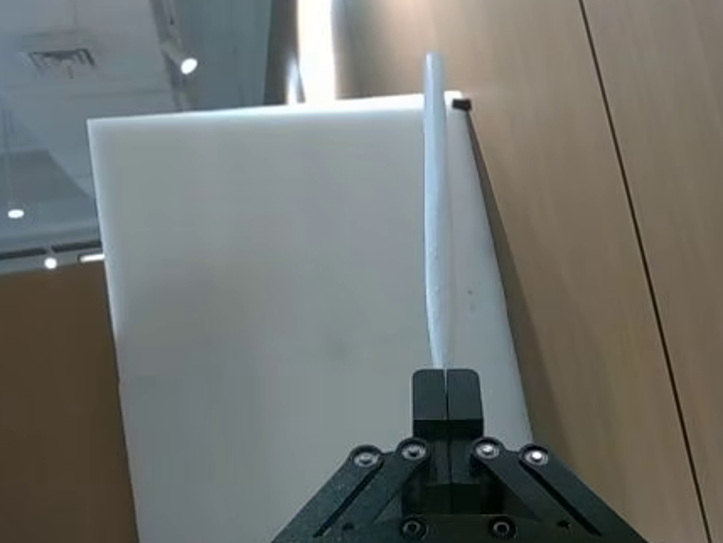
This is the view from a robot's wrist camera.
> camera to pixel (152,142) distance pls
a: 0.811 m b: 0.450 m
a
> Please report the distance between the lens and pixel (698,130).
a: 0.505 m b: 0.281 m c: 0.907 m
a
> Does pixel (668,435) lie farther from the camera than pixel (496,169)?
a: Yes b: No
b
